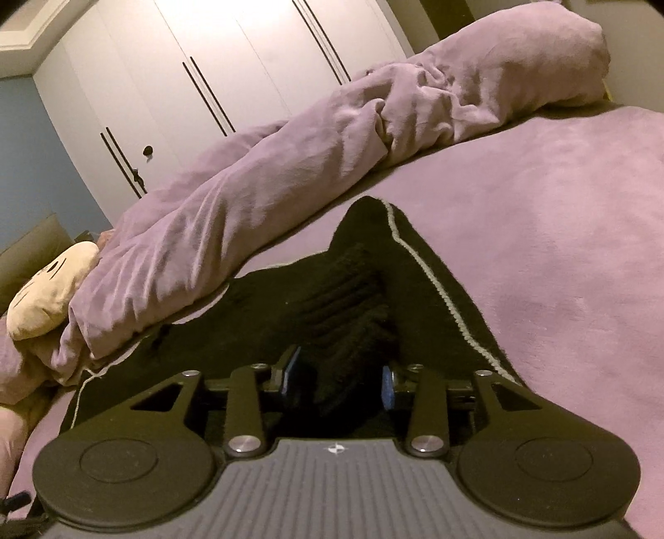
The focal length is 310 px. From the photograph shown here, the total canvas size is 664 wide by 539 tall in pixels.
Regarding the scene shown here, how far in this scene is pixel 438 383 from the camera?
83mm

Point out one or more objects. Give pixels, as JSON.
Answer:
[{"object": "black knit garment", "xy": [344, 299]}]

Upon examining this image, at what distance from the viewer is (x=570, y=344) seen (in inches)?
4.83

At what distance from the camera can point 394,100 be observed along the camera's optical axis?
0.393 meters

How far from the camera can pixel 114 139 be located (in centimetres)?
157.5

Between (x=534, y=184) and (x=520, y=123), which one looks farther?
(x=520, y=123)

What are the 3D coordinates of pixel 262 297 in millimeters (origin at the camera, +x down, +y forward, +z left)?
(13, 291, 73)

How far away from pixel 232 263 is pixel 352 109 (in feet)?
0.939

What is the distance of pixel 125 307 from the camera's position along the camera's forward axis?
0.401 m

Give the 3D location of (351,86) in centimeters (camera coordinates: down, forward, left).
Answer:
(-30.8, 41.2, -2.0)

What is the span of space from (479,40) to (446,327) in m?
0.440

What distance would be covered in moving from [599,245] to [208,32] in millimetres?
2136

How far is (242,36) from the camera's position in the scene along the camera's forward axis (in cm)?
134.8

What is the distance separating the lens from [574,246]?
0.527 ft

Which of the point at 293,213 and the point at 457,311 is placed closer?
the point at 457,311

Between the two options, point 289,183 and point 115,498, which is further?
point 289,183

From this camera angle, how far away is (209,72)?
1459 mm
